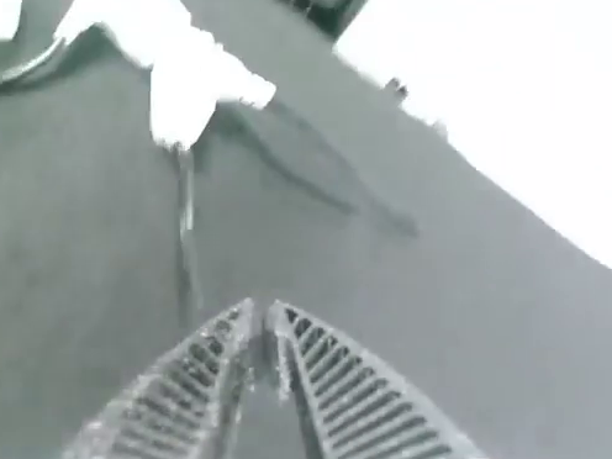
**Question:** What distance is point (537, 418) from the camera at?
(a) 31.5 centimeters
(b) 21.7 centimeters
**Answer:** a

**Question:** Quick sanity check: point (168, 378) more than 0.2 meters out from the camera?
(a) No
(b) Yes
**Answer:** a

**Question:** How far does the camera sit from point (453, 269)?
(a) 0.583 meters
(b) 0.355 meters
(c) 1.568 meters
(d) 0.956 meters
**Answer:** b

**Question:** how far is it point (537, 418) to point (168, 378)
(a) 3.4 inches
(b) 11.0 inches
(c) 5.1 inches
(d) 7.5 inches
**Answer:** b

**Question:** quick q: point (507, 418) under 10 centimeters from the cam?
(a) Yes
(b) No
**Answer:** b

